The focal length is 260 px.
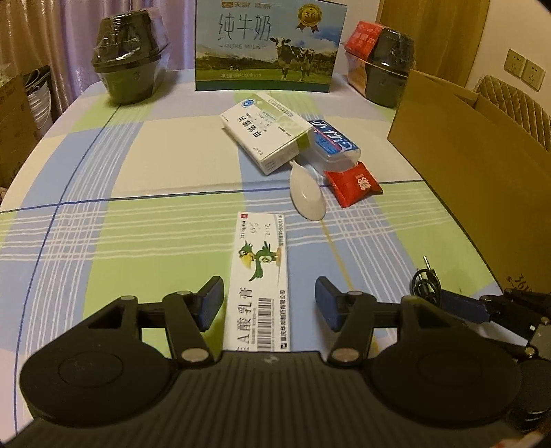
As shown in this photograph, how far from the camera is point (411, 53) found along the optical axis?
385 mm

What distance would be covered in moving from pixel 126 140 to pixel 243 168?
17.6 centimetres

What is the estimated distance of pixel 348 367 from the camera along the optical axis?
0.057 meters

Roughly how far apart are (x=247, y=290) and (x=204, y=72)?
40.4cm

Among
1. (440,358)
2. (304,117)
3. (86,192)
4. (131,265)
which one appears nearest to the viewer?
(440,358)

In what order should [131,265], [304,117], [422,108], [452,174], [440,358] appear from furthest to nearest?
[304,117]
[422,108]
[452,174]
[131,265]
[440,358]

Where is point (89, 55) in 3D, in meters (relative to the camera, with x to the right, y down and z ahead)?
(-0.958, -0.865, 0.890)

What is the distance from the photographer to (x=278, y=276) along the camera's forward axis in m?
0.166

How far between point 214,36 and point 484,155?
0.434 m

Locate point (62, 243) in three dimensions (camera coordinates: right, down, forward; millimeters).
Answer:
(-200, 23, 186)

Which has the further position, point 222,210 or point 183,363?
point 222,210

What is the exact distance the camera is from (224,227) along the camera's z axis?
224 millimetres

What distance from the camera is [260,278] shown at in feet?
0.537

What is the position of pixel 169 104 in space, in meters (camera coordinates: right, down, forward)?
(-0.172, -0.193, 0.380)

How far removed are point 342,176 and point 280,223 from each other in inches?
4.20

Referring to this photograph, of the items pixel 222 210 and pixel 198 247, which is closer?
pixel 198 247

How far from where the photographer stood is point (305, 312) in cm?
17.7

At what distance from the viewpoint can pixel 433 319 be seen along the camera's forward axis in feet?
0.245

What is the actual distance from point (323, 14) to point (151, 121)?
13.81 inches

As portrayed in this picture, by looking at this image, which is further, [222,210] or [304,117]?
[304,117]

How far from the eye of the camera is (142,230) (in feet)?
0.691

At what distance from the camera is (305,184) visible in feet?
0.814

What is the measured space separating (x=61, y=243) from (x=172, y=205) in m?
0.122
